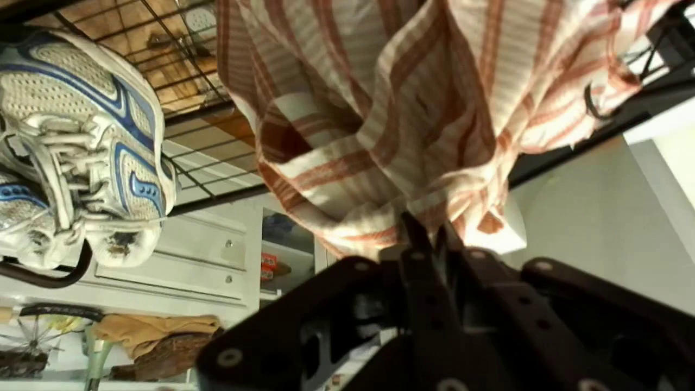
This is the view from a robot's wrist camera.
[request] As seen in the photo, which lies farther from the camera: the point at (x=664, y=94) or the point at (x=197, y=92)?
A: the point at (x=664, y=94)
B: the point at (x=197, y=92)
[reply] B
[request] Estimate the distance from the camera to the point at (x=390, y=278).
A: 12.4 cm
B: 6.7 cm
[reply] A
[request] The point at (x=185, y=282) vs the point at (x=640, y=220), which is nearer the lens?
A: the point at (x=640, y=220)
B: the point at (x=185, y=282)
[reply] B
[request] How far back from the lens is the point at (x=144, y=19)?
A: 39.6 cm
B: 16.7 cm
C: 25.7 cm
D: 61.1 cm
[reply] D
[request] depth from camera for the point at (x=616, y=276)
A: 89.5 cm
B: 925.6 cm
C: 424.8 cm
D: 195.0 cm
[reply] D
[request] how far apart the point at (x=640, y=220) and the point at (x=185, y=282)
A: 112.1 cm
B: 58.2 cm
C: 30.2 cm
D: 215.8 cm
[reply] D
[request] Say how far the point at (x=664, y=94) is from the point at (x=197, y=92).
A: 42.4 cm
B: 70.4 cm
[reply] B
